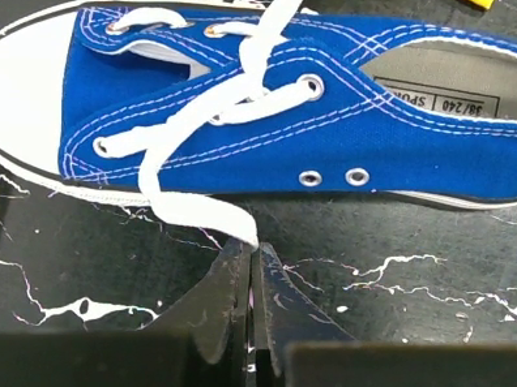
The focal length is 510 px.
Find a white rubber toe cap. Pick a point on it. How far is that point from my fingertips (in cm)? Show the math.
Where the fingertips would meet: at (255, 254), depth ≈ 14.9 cm
White rubber toe cap: at (15, 89), depth ≈ 20.6 cm
Ahead = object depth - fingertip depth = 20.6 - 14.9 = 5.7 cm
Right of the fingertips ≈ -9.9 cm
Down from the fingertips ≈ -6.0 cm
Total distance = √(ahead² + right² + down²) = √(5.7² + (-9.9)² + (-6.0)²) = 12.9 cm
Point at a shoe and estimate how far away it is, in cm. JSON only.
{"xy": [122, 99], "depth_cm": 19.3}
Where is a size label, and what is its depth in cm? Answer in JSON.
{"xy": [430, 98], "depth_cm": 20.6}
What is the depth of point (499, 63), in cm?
19.7
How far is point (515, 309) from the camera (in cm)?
21.5
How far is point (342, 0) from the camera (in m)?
0.230
